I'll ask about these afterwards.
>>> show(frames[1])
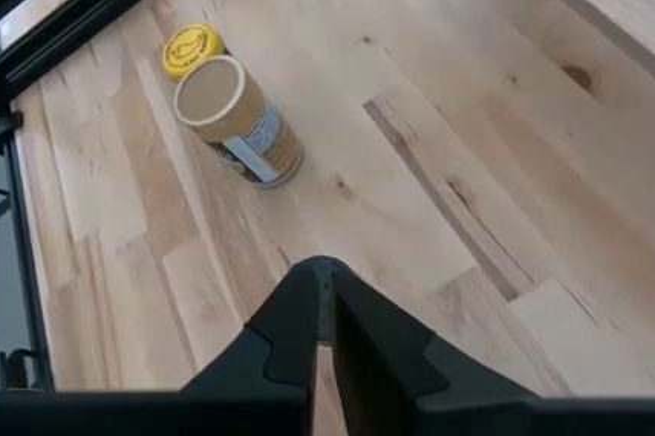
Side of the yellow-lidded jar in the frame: left.
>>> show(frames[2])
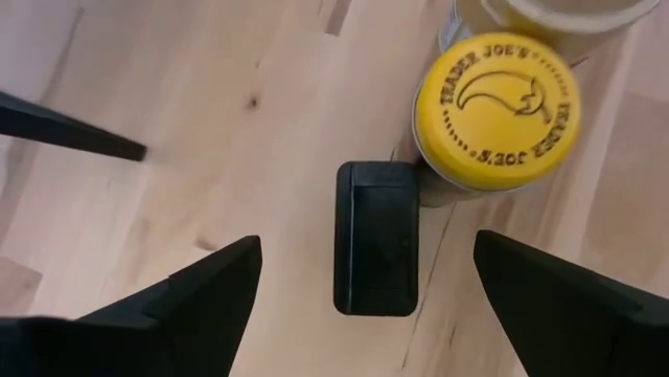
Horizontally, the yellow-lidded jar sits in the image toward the right.
